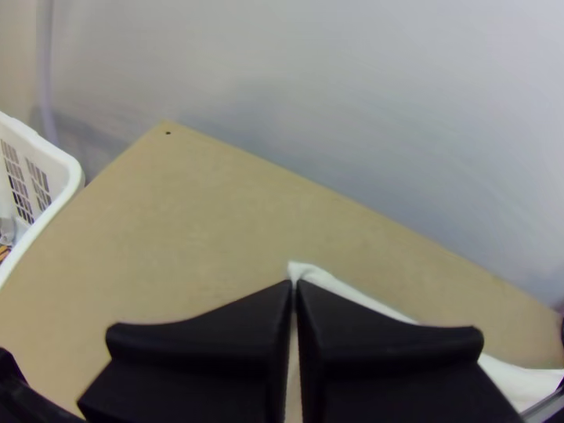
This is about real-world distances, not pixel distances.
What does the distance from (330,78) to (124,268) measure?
1.006ft

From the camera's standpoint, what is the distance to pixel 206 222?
258 mm

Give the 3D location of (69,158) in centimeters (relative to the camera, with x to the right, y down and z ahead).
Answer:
(-26.7, -6.7, 25.6)

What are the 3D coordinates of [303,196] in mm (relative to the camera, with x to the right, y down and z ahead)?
(26, -18, 326)

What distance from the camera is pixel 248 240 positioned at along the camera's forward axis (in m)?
0.259

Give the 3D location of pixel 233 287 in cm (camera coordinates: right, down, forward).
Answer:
(-4.2, 6.4, 22.2)

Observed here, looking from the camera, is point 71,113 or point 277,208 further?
point 71,113

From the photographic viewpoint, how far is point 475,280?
33.0cm

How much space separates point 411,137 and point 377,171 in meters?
0.072

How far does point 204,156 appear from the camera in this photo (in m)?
0.319

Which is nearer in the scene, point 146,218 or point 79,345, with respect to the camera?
point 79,345

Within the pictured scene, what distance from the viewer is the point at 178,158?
0.995 ft

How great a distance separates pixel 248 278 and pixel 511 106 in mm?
387

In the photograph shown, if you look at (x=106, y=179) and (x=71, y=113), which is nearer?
(x=106, y=179)

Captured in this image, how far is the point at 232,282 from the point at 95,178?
0.627 feet

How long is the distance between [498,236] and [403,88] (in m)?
0.321

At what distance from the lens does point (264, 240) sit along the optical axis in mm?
265

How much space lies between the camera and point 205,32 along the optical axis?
11.56 inches

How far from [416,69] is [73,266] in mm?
413

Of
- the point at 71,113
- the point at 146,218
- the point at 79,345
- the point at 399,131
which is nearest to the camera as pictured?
the point at 79,345

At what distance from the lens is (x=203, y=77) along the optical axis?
0.341 m

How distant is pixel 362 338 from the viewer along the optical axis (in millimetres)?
45

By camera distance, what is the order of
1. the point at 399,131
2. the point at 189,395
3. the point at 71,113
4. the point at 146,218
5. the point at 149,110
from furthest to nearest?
1. the point at 71,113
2. the point at 149,110
3. the point at 399,131
4. the point at 146,218
5. the point at 189,395
